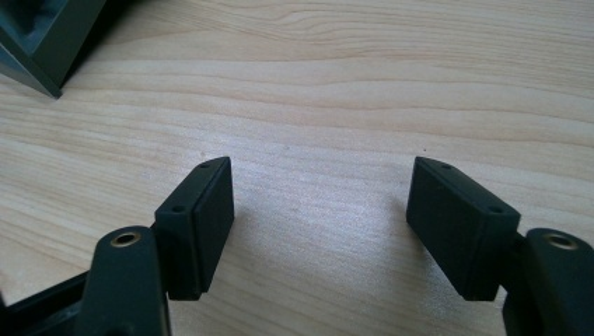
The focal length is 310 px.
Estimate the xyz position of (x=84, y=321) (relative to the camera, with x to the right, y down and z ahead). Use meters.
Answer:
(-0.031, 0.023, 0.044)

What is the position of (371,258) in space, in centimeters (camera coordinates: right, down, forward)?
(2.4, 2.9, 9.8)

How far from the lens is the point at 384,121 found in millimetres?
125

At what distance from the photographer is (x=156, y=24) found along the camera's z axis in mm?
161

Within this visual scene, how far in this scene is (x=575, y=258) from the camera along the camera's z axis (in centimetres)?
5.5

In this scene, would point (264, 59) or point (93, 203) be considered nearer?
point (93, 203)

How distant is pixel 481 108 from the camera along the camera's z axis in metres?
0.13

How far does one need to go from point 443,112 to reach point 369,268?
0.07m

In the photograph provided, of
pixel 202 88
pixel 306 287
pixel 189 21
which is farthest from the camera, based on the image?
pixel 189 21

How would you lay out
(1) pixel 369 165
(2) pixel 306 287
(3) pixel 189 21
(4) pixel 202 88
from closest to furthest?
(2) pixel 306 287 < (1) pixel 369 165 < (4) pixel 202 88 < (3) pixel 189 21

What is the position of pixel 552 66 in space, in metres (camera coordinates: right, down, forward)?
(0.117, -0.046, 0.138)

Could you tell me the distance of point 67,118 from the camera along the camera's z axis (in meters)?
0.13

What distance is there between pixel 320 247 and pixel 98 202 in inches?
3.22

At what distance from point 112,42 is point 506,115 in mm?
188

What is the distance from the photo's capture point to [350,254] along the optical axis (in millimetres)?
99

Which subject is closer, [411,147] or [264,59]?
[411,147]

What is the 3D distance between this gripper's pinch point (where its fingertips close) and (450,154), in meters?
0.05

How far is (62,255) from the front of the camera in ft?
0.33

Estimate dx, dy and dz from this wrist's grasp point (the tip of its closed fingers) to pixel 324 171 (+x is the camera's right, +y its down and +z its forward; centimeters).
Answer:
(0.2, -0.5, 0.2)

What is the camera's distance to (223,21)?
0.525ft

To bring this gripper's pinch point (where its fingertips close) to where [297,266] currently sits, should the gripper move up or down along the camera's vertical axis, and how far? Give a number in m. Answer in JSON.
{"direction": "down", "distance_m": 0.025}

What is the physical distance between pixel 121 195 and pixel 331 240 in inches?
3.07

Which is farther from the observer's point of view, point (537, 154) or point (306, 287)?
point (537, 154)

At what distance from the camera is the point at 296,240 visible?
10.2 centimetres

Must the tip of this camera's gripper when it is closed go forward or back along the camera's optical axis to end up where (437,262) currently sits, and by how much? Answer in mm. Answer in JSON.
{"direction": "back", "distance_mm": 35}

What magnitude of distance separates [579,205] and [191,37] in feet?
0.59

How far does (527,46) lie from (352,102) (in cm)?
9.3
